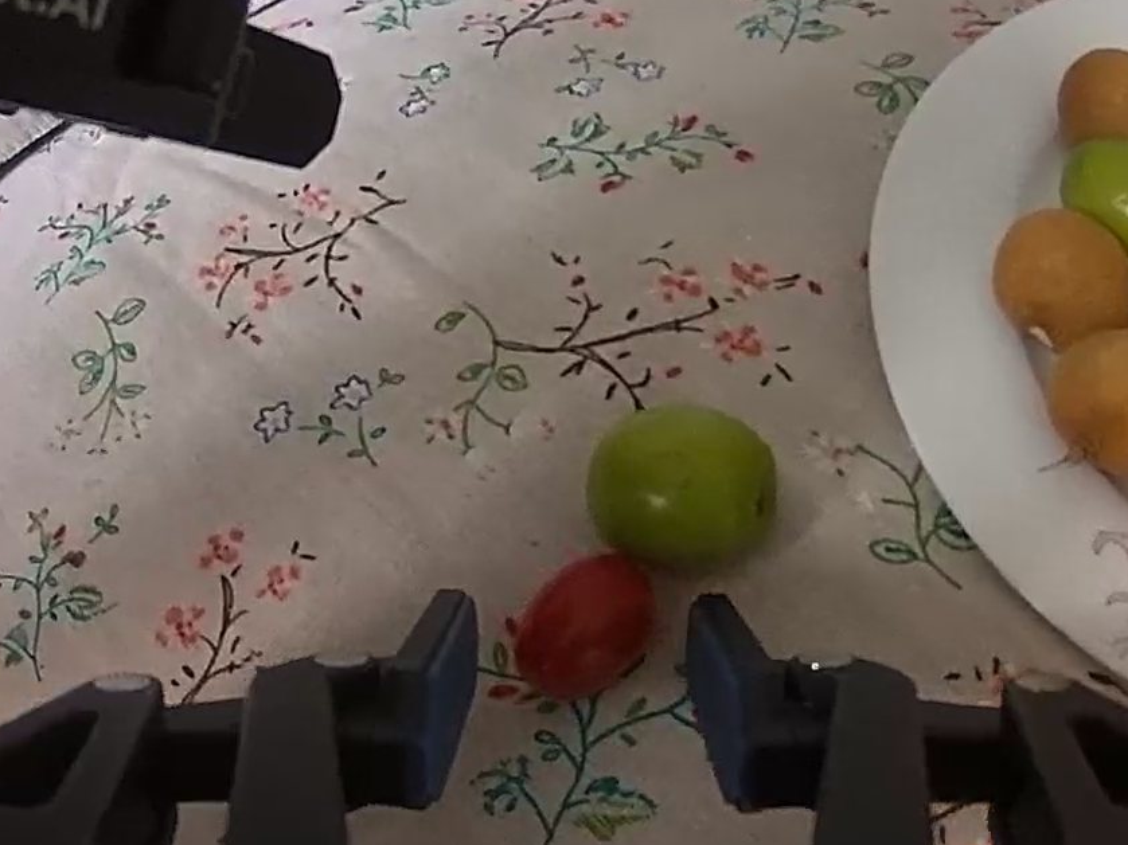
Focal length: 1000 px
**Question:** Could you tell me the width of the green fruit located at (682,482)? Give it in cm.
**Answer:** 3.3 centimetres

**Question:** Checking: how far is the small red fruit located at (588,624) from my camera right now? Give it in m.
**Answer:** 0.162 metres

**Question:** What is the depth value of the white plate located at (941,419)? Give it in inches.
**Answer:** 7.1 inches

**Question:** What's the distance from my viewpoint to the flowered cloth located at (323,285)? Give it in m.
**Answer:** 0.239 metres

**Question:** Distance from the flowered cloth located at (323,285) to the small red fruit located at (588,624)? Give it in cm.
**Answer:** 11.9 centimetres

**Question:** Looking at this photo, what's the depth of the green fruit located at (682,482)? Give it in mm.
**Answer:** 165 millimetres

